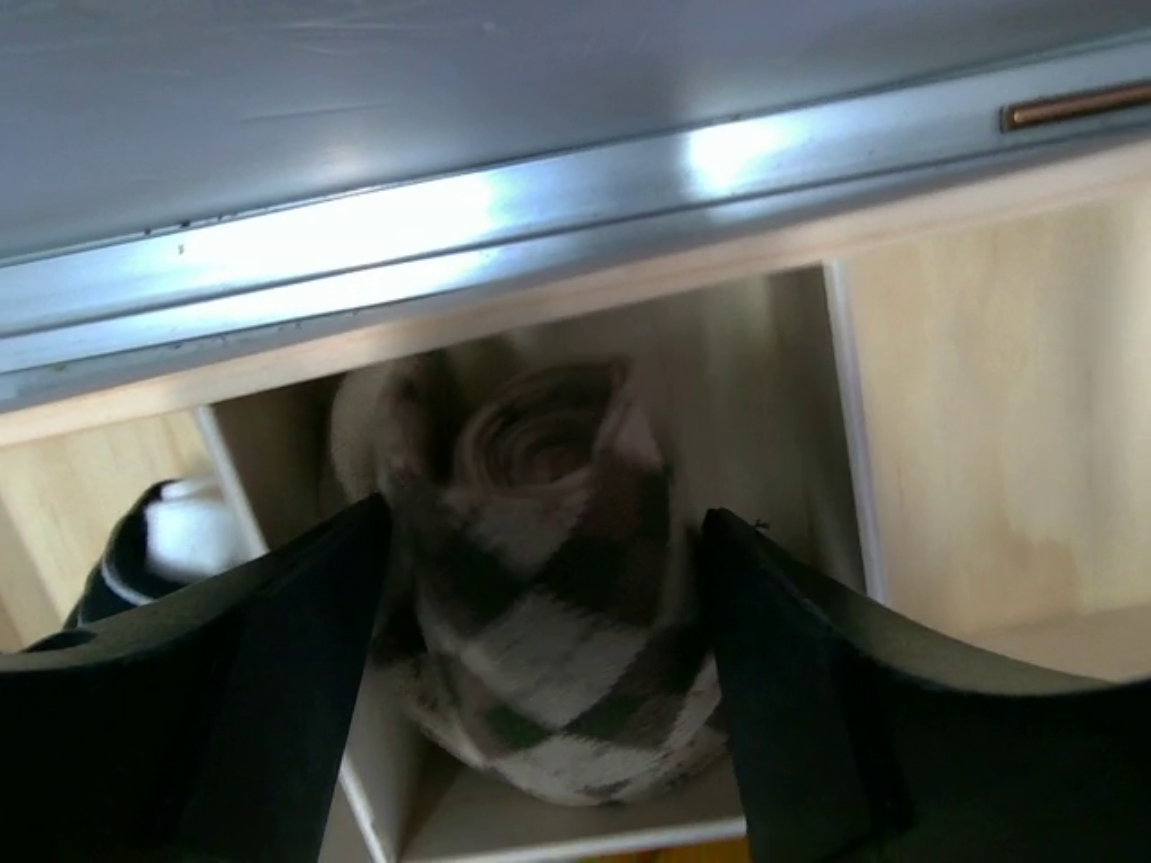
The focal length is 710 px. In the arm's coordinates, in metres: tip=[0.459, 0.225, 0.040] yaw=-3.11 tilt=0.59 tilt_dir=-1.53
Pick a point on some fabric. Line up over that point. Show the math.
Fabric: at (545, 651)
Going straight down, the gripper lands at: (544, 519)
Offset right in the picture ≈ 0.002 m
Offset up in the picture ≈ -0.012 m
Picture right, in the arm's axes = (cos(yaw), sin(yaw)) = (cos(-3.11), sin(-3.11)) = (-1.000, -0.032)
Picture up, in the arm's axes = (-sin(yaw), cos(yaw)) = (0.032, -1.000)
Move = offset right · picture right + offset up · picture up = 0.002 · (-1.000, -0.032) + (-0.012) · (0.032, -1.000) = (-0.002, 0.012) m
New position = tip + move = (0.459, 0.225) + (-0.002, 0.012) = (0.457, 0.237) m
Distance to move = √((-0.002)² + 0.012²) = 0.012 m
Lined up before moving (within 0.02 m)? 0.012 < 0.02, so yes
